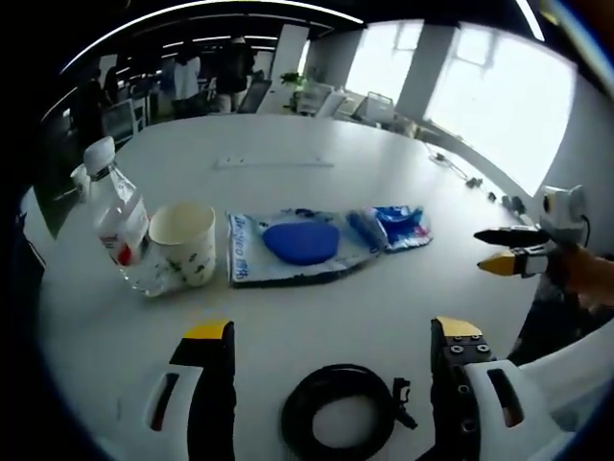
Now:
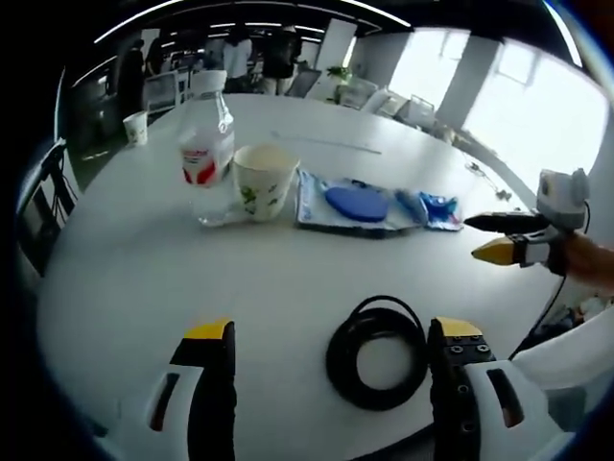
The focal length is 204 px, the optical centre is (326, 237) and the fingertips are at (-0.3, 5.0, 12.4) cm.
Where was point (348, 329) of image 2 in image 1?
[299, 397]
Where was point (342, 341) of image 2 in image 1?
[295, 409]
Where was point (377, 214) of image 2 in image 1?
[325, 251]
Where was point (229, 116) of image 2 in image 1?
[128, 191]
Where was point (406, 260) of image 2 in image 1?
[365, 298]
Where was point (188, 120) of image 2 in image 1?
[95, 202]
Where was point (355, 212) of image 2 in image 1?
[298, 255]
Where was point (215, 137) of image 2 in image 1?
[118, 219]
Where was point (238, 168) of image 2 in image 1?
[154, 242]
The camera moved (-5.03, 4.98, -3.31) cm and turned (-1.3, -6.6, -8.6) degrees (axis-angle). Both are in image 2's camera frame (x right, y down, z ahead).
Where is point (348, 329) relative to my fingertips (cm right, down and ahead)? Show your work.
Same point in image 1: (299, 397)
Lens distortion: too large to triangulate
Depth by eye ≈ 18.0 cm
Right of the camera ≈ 2.1 cm
Down from the camera ≈ 8.9 cm
Offset = (right, down, depth) - fingertips = (2.1, 8.9, 18.0) - (-0.3, 5.0, 12.4) = (2.4, 3.9, 5.6) cm
Between the fingers? no
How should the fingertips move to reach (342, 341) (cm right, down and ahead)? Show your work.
Same point in image 1: (295, 409)
Lens distortion: too large to triangulate
Depth by eye ≈ 17.1 cm
Right of the camera ≈ 1.5 cm
Down from the camera ≈ 9.6 cm
Offset = (right, down, depth) - fingertips = (1.5, 9.6, 17.1) - (-0.3, 5.0, 12.4) = (1.8, 4.6, 4.7) cm
Between the fingers? no
